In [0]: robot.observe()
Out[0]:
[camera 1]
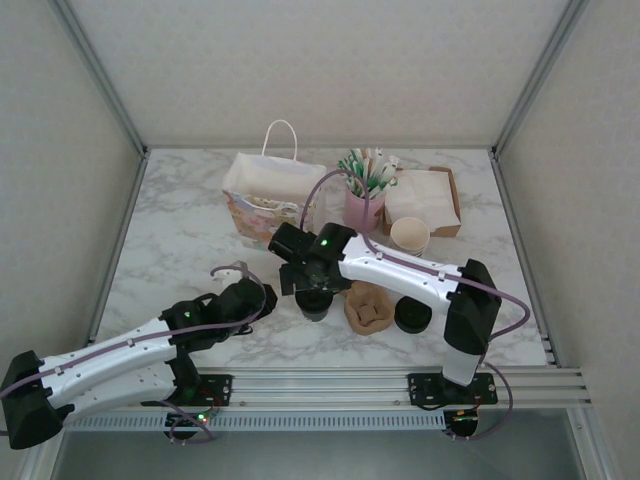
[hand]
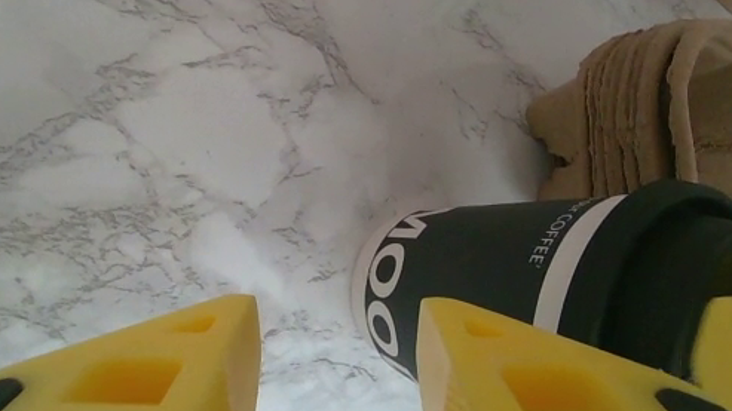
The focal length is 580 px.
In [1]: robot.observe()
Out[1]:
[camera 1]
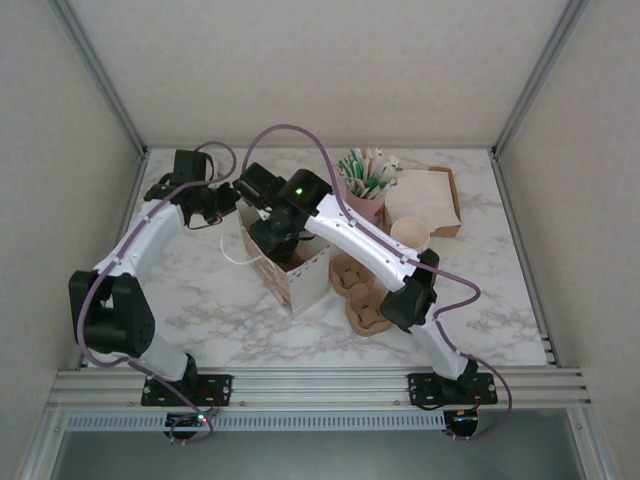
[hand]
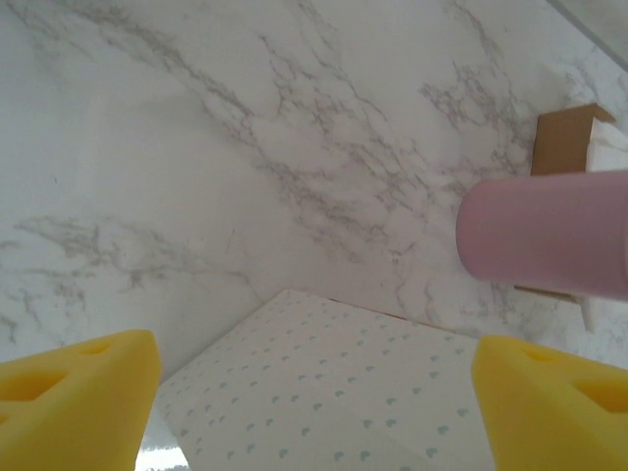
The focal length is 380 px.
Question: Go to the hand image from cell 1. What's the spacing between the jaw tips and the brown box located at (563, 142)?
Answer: 0.432 meters

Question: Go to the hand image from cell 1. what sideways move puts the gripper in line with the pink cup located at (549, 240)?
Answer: 0.185 meters to the right

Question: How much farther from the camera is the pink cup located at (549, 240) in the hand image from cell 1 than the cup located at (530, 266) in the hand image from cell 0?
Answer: 0.155 meters

